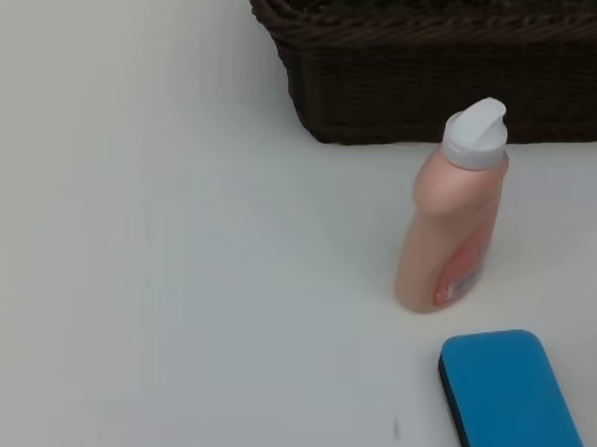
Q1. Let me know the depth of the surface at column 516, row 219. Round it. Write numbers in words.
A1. fifty-three centimetres

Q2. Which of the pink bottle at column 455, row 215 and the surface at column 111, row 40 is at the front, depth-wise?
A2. the pink bottle at column 455, row 215

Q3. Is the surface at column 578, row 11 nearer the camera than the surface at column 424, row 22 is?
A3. nope

